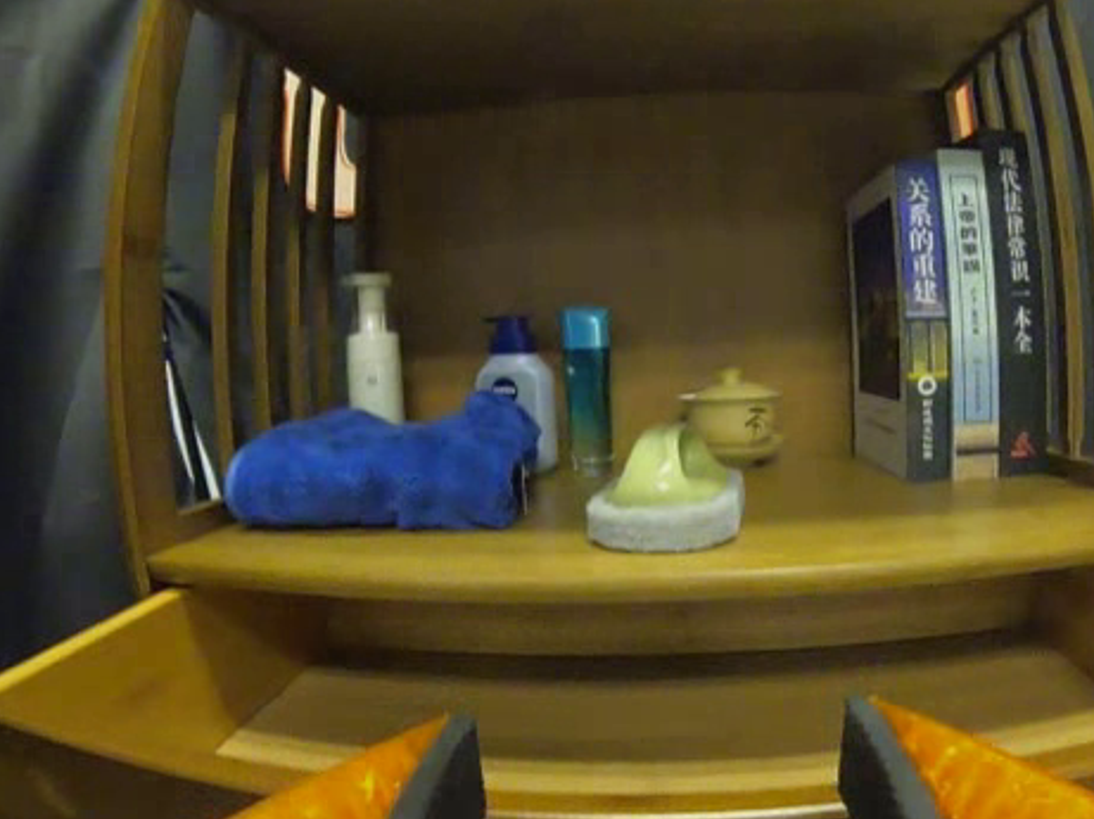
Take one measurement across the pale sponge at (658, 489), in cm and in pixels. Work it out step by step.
Real span: about 7.2 cm
Opposite edges: (603, 489), (743, 489)
Span in pixels = 743 - 603 = 140 px
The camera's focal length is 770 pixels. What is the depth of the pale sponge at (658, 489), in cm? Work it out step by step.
Depth = focal length * real span / span in pixels = 770 * 7.2 / 140 = 39.6 cm
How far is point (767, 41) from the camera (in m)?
0.522
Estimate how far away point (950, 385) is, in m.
0.484
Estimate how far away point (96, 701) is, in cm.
23.3
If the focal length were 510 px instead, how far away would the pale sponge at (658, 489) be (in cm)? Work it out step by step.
Depth = focal length * real span / span in pixels = 510 * 7.2 / 140 = 26.2 cm
